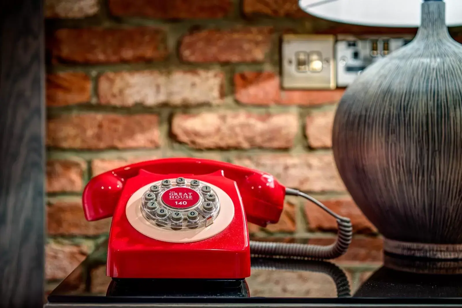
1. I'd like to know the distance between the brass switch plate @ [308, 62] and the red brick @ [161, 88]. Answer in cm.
The actual distance between the brass switch plate @ [308, 62] and the red brick @ [161, 88] is close to 24 cm.
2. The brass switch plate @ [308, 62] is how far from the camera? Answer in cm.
Seen from the camera, the brass switch plate @ [308, 62] lies at a depth of 126 cm.
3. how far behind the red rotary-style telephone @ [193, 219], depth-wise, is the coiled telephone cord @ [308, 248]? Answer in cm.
The depth gap between the red rotary-style telephone @ [193, 219] and the farther coiled telephone cord @ [308, 248] is 15 cm.
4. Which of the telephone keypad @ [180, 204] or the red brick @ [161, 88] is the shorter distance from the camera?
Depth-wise, of the telephone keypad @ [180, 204] and the red brick @ [161, 88], the nearer is the telephone keypad.
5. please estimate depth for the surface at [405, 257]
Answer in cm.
From the look of it, the surface at [405, 257] is 98 cm from the camera.
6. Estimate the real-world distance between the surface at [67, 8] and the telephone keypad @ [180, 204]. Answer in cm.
The distance separating the surface at [67, 8] and the telephone keypad @ [180, 204] is roughly 53 cm.
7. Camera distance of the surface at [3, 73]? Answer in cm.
Along the camera's viewing axis, the surface at [3, 73] is 122 cm out.
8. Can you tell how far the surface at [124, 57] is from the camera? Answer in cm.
The surface at [124, 57] sits 127 cm from the camera.
